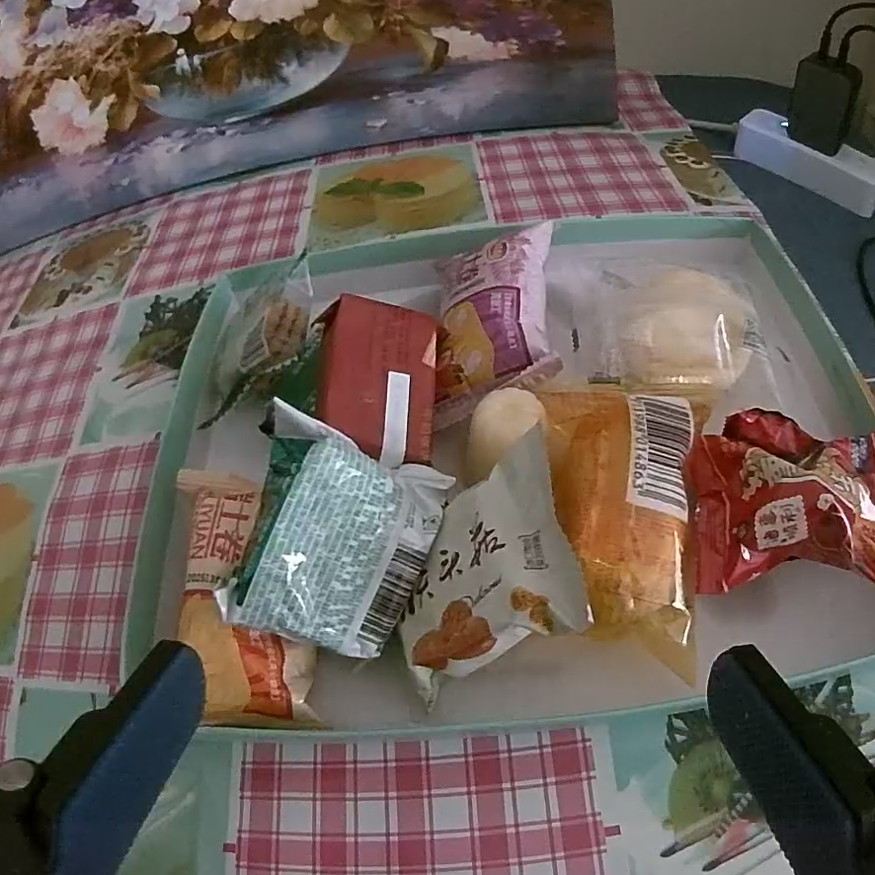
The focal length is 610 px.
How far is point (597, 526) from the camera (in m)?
0.176
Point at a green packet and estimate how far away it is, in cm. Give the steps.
Location: (344, 531)
Endpoints: (309, 642), (361, 451)
Span in the image = sqrt((361 - 309)^2 + (642 - 451)^2) = 198 px
Actual span ≈ 6.0 cm
Depth = focal length * actual span / span in the image = 610 * 6.0 / 198 = 18.5 cm
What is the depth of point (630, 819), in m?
0.165
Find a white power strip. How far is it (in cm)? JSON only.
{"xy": [848, 175], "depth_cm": 31.5}
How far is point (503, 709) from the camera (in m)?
0.191
